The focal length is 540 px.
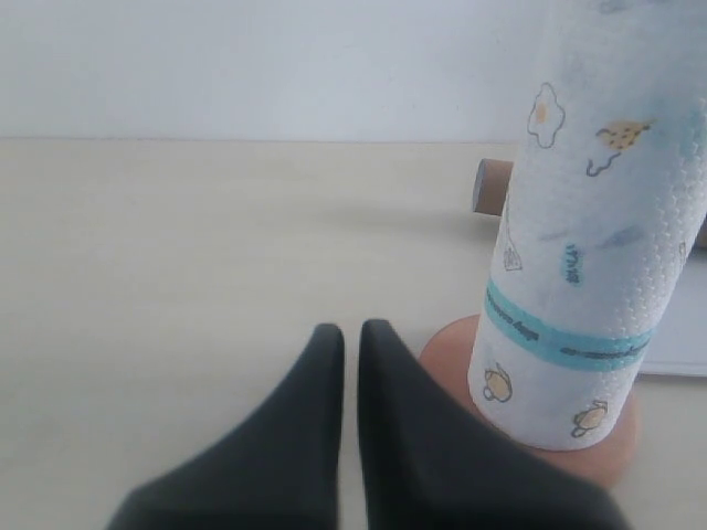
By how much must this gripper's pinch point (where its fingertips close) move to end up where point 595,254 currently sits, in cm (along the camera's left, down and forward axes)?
(-8.8, -2.7, 8.2)

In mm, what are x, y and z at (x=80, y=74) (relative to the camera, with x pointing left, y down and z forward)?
(310, -190, 627)

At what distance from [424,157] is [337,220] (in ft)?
0.584

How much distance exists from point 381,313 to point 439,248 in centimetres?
10.3

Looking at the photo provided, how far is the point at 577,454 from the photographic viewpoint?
0.945 ft

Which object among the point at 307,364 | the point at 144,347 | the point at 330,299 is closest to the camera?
the point at 307,364

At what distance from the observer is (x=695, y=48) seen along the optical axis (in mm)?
155

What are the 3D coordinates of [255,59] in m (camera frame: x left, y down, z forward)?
(0.108, -0.206, 0.619)

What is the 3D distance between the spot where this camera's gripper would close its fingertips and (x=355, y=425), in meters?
0.219

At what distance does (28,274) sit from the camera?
44.1 centimetres

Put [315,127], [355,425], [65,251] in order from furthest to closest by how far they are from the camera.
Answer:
[315,127], [65,251], [355,425]

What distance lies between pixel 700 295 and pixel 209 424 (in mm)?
373

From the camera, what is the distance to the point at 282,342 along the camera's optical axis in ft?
1.239

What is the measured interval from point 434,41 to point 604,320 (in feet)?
1.545

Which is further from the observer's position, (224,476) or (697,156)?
(697,156)

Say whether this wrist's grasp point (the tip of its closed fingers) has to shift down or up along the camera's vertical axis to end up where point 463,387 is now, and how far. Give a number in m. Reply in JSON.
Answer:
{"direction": "down", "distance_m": 0.053}

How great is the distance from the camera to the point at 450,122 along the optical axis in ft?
2.185

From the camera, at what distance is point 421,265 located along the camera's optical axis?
0.456 metres

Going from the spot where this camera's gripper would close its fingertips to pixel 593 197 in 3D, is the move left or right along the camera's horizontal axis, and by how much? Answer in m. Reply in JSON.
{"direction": "right", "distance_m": 0.083}

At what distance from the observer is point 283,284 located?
0.432 metres

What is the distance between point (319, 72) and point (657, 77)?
1.657 ft

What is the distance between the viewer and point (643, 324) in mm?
219

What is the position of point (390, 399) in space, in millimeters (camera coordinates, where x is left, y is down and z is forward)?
(-6, 24, 83)

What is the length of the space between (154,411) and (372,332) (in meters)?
0.263

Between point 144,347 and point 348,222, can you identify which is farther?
point 348,222

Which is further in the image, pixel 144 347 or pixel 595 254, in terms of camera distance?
pixel 144 347

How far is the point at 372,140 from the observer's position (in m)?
0.678
